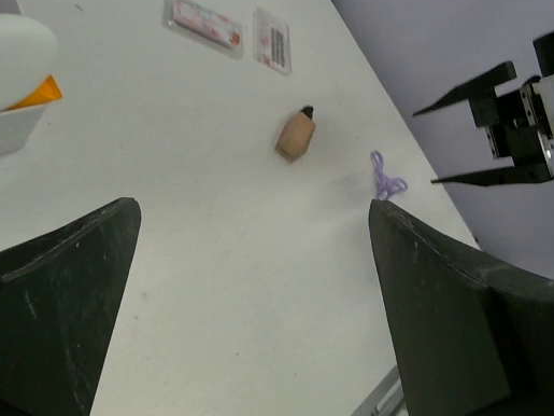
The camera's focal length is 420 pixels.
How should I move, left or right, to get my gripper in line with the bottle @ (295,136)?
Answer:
It's right for the bottle @ (295,136).
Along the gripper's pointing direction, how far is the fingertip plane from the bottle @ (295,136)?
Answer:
30.1 cm more.
